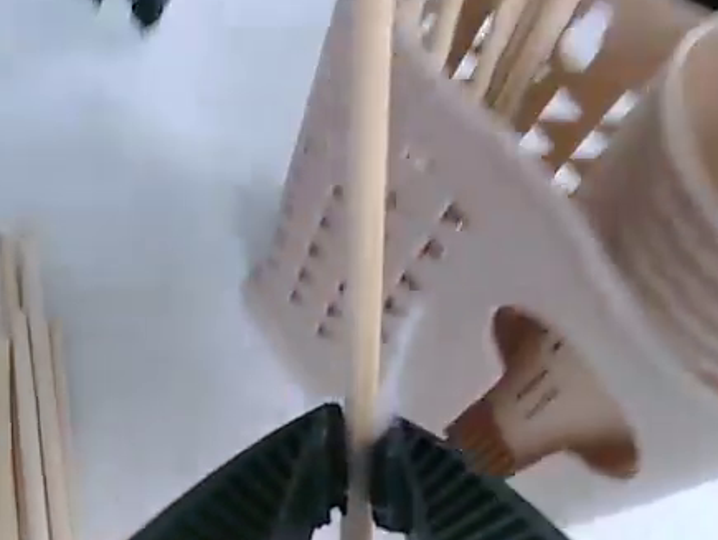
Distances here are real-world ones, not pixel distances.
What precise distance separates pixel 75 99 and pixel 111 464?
136 mm

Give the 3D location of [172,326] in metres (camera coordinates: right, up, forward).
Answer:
(-0.064, -0.020, 0.261)

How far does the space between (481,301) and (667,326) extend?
4.9 cm

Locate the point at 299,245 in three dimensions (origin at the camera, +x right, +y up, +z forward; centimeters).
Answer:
(-1.8, 0.7, 22.6)

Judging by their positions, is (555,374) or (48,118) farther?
(48,118)

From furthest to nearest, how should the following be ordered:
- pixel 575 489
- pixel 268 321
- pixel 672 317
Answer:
1. pixel 268 321
2. pixel 575 489
3. pixel 672 317

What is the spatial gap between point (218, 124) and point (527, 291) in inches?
6.96

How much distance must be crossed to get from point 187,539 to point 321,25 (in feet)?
0.90

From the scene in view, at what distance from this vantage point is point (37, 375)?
0.24 metres

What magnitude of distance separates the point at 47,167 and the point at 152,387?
8.9 centimetres

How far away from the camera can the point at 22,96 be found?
0.28 m

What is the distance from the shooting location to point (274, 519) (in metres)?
0.10

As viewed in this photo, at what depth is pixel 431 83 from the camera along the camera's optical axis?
15.1 cm

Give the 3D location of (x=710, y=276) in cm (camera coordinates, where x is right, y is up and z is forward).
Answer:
(5.8, -0.1, 12.1)

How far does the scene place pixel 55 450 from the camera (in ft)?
0.77

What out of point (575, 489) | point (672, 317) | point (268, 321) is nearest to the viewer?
point (672, 317)

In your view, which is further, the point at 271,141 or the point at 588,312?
the point at 271,141

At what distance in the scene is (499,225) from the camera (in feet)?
0.52

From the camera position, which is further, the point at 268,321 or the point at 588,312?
the point at 268,321

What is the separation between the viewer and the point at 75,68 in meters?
0.29

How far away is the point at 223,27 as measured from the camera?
0.32 meters

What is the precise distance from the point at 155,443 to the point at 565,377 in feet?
0.45

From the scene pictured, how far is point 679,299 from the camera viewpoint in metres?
0.13
